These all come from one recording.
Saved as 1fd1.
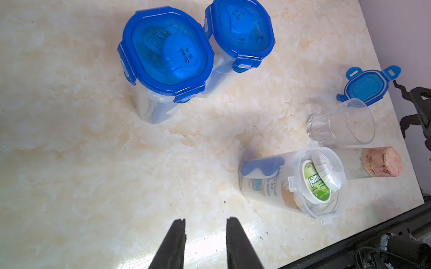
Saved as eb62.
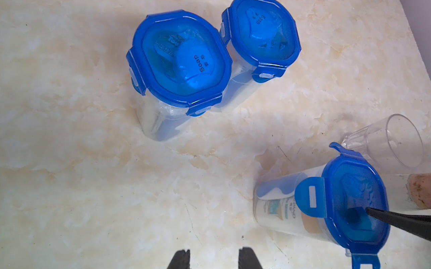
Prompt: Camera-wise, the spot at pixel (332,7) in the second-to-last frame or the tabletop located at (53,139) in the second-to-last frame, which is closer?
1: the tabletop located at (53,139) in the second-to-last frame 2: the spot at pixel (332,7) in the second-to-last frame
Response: 1: the tabletop located at (53,139) in the second-to-last frame

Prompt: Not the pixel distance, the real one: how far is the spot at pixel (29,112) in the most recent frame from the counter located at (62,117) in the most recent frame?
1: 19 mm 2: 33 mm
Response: 2: 33 mm

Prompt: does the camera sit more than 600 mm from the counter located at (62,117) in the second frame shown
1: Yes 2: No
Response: 2: No

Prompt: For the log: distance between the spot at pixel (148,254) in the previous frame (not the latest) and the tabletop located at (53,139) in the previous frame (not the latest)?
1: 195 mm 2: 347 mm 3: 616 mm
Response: 1: 195 mm

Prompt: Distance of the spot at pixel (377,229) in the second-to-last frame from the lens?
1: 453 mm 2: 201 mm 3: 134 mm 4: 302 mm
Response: 1: 453 mm

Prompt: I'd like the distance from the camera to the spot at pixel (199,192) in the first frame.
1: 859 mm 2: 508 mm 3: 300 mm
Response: 3: 300 mm

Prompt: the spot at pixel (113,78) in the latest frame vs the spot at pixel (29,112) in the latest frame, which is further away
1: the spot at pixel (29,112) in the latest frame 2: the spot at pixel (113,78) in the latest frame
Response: 2: the spot at pixel (113,78) in the latest frame

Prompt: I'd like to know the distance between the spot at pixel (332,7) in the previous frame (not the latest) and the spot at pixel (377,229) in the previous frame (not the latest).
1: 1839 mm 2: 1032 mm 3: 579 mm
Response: 3: 579 mm

